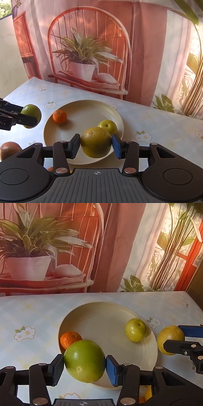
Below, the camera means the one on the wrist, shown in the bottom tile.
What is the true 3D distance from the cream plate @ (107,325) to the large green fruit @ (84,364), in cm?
Straight line: 19.1 centimetres.
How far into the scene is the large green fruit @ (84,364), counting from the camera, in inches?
That's 5.3 inches.
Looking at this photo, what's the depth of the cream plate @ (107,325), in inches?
I'd estimate 12.4 inches.
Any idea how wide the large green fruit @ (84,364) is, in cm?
About 4.0 centimetres across.
